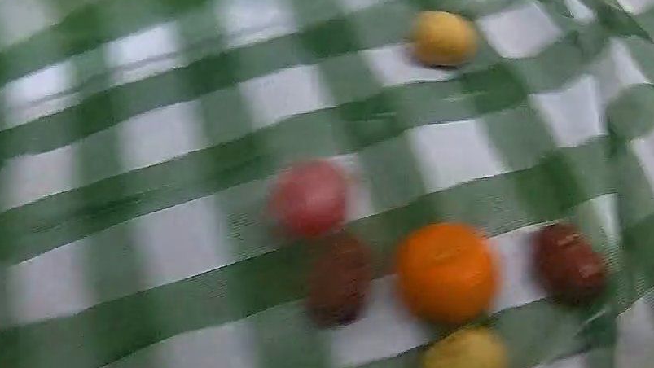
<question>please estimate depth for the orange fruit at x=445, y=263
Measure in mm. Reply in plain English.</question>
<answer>The depth of the orange fruit at x=445, y=263 is 210mm.</answer>
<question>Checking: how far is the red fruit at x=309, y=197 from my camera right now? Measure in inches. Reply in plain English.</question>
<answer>From where the picture was taken, the red fruit at x=309, y=197 is about 9.0in away.</answer>
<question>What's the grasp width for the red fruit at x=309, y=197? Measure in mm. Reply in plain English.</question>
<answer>To grasp the red fruit at x=309, y=197, the gripper must open about 30mm.</answer>
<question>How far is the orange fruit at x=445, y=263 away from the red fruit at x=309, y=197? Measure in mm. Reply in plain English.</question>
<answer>In the real scene, the orange fruit at x=445, y=263 and the red fruit at x=309, y=197 are separated by 58mm, point to point.</answer>
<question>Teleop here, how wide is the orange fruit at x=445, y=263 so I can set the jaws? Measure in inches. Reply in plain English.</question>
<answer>Measured across, the orange fruit at x=445, y=263 comes to 1.4in.</answer>
